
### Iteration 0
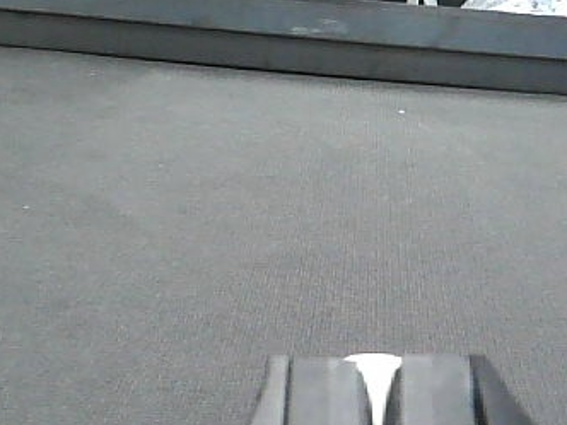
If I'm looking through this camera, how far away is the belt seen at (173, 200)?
58 cm.

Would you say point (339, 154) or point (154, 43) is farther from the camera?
Point (154, 43).

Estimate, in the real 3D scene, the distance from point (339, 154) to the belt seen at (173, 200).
16 cm.


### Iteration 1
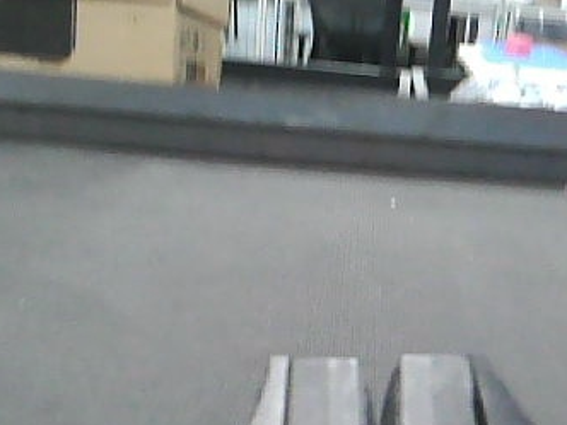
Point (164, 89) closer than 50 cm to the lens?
No.

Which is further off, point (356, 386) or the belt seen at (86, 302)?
The belt seen at (86, 302).

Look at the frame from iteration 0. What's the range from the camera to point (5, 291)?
46 cm.


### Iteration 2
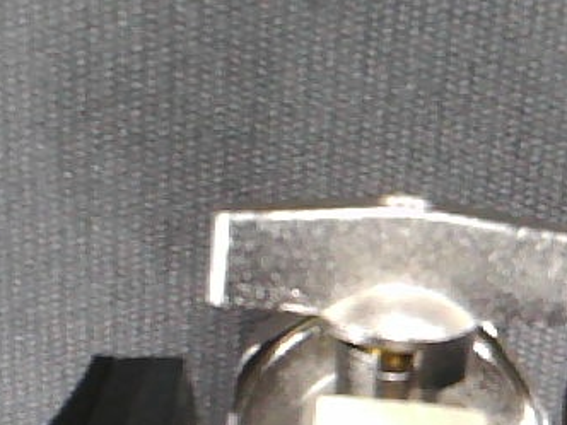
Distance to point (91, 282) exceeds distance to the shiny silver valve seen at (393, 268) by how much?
7 cm.

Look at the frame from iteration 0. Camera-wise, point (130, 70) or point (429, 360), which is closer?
Point (429, 360).

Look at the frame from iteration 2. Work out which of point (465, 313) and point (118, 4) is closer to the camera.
Point (465, 313).

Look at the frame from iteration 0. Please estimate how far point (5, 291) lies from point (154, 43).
52 cm.

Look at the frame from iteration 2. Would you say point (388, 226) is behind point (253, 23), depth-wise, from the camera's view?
No.

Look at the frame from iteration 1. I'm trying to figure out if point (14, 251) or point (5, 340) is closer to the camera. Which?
Point (5, 340).

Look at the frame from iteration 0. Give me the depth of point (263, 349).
41 cm.

